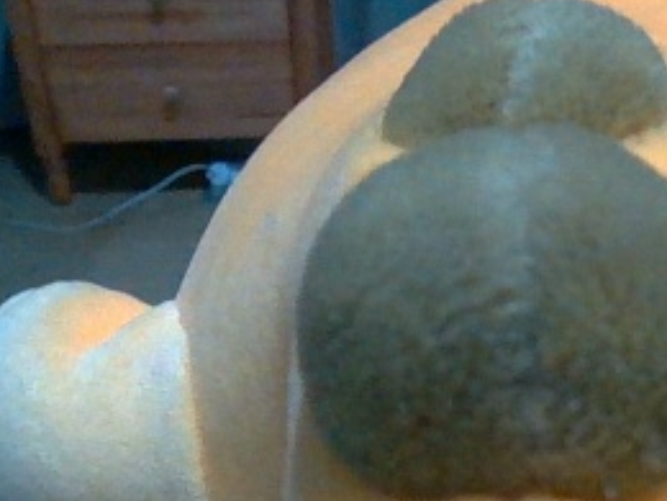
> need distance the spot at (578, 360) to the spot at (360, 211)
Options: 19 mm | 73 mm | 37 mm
19 mm
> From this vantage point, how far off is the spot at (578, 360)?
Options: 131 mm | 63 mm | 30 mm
63 mm
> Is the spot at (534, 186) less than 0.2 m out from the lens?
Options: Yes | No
Yes
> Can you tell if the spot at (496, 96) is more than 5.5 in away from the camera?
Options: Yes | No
No
